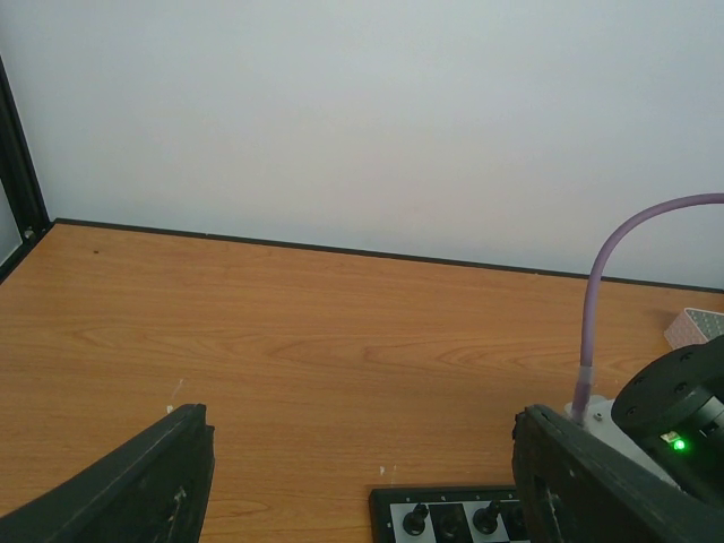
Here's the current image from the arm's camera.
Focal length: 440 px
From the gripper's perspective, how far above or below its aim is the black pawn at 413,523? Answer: Down by 25.7 centimetres
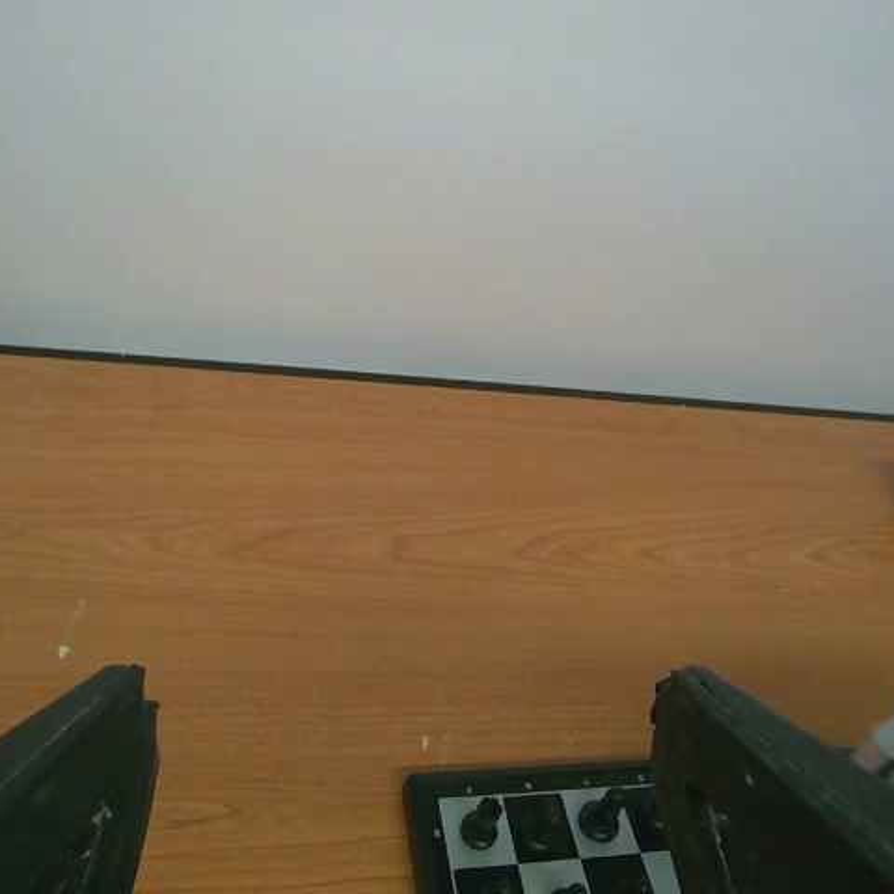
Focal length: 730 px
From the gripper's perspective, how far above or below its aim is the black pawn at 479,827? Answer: Down by 23.8 centimetres
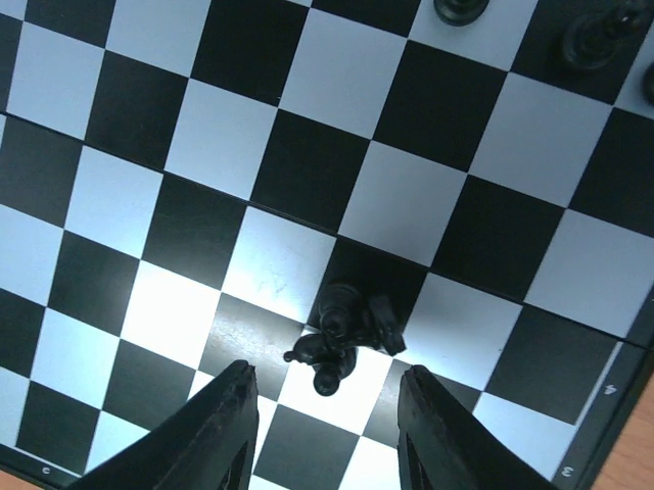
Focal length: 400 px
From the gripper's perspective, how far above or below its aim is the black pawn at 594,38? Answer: Up by 7.3 centimetres
